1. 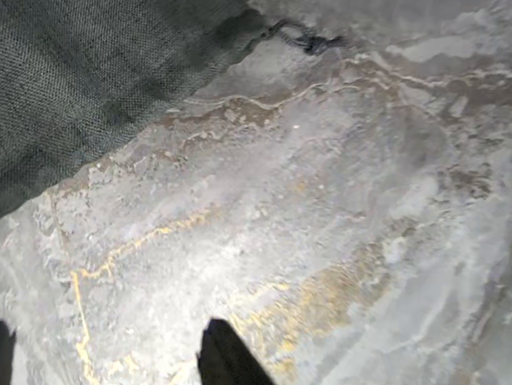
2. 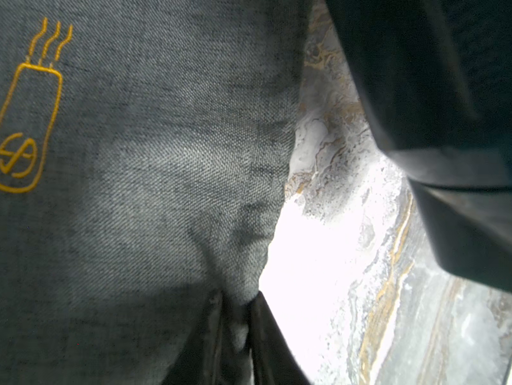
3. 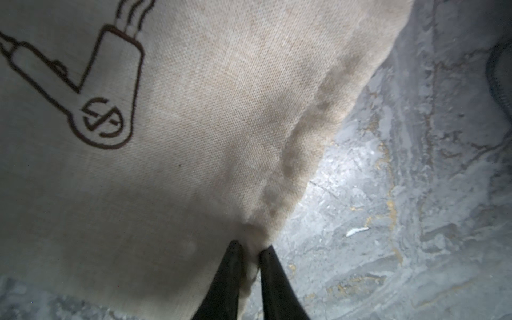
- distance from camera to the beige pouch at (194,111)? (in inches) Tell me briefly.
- 3.4 in from the camera.
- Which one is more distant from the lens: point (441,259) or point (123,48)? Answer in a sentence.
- I think point (441,259).
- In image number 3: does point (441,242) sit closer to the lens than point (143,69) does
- No.
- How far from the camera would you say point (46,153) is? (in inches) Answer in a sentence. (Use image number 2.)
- Its depth is about 3.2 in.
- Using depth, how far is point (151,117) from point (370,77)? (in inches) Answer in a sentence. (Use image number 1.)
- It's about 5.2 in.
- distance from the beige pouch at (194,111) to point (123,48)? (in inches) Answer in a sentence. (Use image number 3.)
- My estimate is 1.5 in.
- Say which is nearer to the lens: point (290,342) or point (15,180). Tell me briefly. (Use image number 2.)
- Looks like point (15,180).
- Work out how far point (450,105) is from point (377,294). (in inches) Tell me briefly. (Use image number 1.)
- Estimated: 4.5 in.
